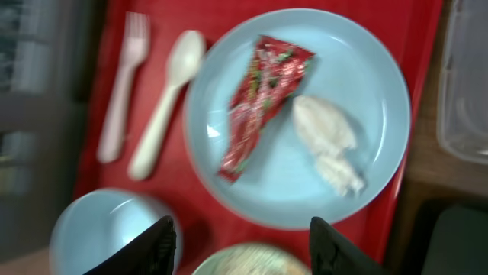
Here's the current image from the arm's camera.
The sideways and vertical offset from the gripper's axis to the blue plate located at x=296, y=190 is 49 mm to the right and 66 mm down.
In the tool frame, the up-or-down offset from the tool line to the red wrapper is 9 mm up.
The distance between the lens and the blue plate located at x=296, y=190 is 223 mm.
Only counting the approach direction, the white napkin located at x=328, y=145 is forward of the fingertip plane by 104 mm.
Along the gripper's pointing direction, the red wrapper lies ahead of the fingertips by 145 mm.
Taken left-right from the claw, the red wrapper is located 18 mm to the right.
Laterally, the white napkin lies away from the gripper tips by 68 mm to the right.
